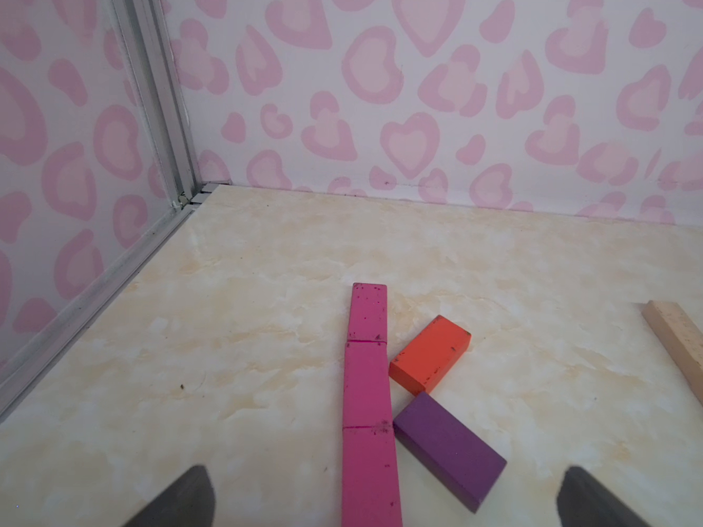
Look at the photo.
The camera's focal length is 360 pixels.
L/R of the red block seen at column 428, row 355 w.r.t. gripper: right
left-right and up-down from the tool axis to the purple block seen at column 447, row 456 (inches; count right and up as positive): [+1.3, -3.0]
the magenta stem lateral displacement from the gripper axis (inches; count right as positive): -0.4
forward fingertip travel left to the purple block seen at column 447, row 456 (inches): 2.7
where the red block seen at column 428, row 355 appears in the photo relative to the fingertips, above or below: above
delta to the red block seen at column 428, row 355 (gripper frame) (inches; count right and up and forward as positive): [+1.1, -2.4, +5.2]
